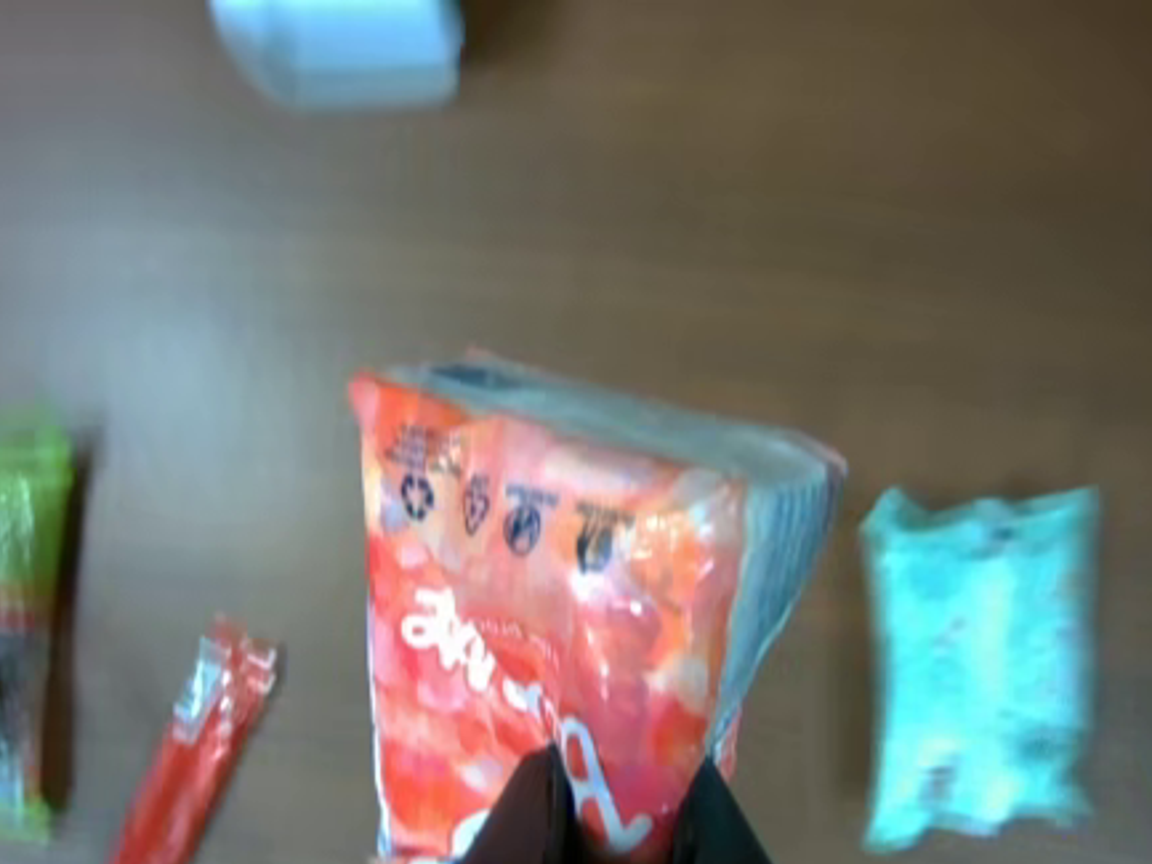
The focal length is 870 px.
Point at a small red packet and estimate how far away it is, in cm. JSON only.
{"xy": [232, 681], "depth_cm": 37.2}
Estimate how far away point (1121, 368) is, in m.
0.355
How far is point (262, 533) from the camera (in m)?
0.376
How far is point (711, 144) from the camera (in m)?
0.372
